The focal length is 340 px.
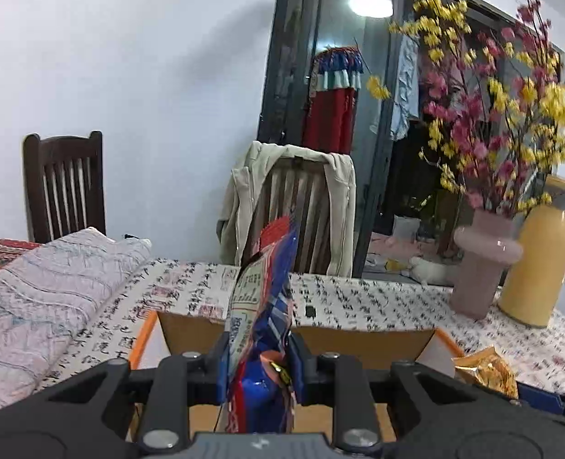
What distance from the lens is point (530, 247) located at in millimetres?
569

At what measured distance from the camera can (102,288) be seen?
43.1 centimetres

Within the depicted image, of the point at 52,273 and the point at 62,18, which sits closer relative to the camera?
the point at 52,273

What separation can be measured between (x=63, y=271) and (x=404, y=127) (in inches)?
99.85

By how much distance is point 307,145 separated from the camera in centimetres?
148.0

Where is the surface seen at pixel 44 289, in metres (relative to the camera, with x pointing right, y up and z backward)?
(-0.336, -0.079, -0.391)

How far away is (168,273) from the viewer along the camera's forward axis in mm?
571

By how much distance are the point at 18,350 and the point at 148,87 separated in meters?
1.494

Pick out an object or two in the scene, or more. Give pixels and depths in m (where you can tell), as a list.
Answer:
- dark glass door [386, 136]
- folded blanket [12, 300]: 0.343 m
- jacket [240, 209]: 1.348 m

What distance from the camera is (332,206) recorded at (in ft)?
4.496

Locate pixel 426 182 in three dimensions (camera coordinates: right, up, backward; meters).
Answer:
(1.471, 0.500, -3.263)

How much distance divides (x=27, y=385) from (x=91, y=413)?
0.279 m

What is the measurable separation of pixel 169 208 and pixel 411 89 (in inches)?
79.53

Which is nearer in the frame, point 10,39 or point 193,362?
point 193,362

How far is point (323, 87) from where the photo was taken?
138.2 centimetres

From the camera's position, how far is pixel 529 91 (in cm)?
40.8

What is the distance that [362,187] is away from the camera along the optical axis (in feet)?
7.152

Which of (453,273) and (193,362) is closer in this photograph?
(193,362)
